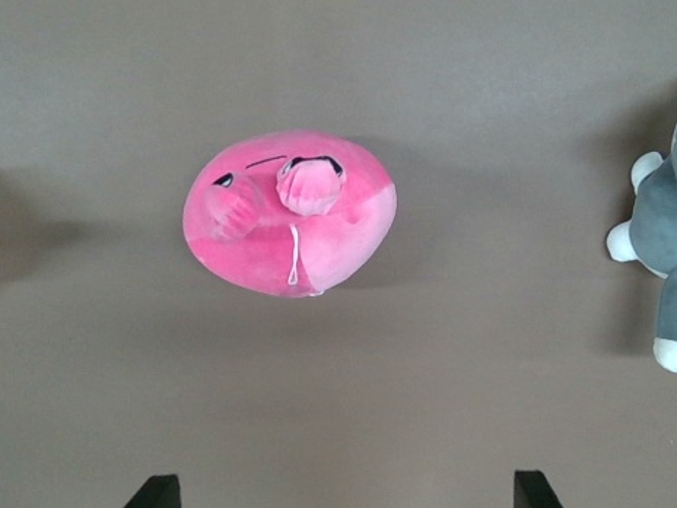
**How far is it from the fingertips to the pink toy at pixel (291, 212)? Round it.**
Distance is 30 centimetres.

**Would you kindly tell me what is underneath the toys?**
The toys are on a plain, greyish-brown surface.

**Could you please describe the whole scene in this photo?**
A round pink plush toy with a face lies on a plain, greyish-brown surface. Part of a grey and white soft toy is visible at the right edge. Two dark gripper tips show at the bottom of the view.

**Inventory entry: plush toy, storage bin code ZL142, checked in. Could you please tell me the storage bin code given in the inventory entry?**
The storage bin code is ZL142.

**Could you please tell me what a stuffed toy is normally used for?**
It is normally used for play, cuddling or decoration.

